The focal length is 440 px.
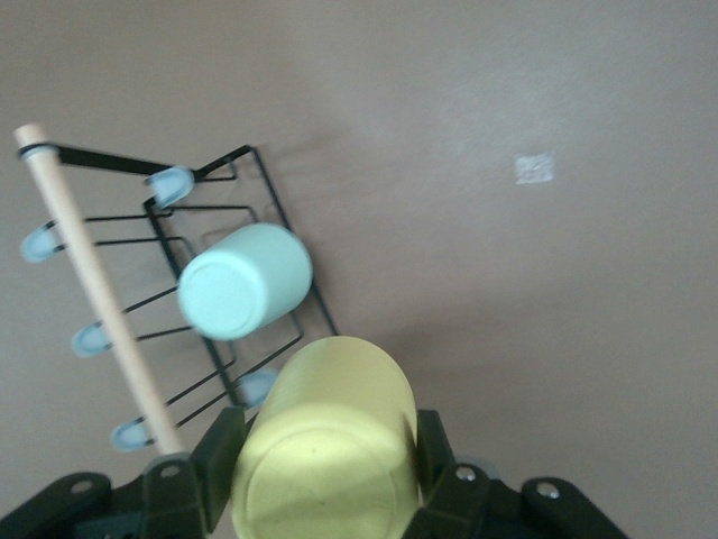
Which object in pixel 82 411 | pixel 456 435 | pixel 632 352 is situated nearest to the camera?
pixel 632 352

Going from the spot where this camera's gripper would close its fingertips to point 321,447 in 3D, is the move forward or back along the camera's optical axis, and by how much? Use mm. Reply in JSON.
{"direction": "back", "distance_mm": 32}

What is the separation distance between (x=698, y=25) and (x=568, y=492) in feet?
1.233

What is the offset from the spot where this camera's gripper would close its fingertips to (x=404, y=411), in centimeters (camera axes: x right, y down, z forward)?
(2.6, -0.8, -0.5)

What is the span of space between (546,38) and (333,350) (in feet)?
1.010

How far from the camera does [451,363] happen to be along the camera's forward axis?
393 millimetres

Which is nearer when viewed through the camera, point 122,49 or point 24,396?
point 122,49

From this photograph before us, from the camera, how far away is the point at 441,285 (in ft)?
1.264

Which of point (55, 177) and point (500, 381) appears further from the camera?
point (500, 381)

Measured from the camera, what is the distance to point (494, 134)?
14.14 inches

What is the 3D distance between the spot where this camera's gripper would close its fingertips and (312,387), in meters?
0.022

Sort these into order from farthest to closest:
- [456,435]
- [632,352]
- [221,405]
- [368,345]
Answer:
[221,405]
[456,435]
[632,352]
[368,345]

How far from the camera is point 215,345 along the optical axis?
44.1cm

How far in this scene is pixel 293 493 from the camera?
0.132 metres

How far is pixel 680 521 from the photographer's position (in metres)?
0.367

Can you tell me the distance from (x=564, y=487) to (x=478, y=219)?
0.945 ft

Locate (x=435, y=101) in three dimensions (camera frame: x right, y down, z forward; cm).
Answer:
(6.3, -14.3, 36.6)

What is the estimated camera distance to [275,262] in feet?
0.926

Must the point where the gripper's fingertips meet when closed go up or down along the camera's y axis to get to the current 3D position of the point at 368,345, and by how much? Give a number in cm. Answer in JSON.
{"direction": "up", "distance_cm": 2.4}

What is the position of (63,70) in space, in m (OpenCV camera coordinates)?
(-0.304, -0.205, 0.438)

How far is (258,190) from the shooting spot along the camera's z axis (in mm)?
409

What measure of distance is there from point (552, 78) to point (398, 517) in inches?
13.50

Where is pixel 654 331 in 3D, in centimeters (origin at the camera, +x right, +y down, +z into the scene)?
(24.0, 5.0, 35.2)

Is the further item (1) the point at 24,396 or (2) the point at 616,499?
(1) the point at 24,396

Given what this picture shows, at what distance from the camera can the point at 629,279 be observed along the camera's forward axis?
0.351 meters

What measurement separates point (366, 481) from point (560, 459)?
1.060 feet
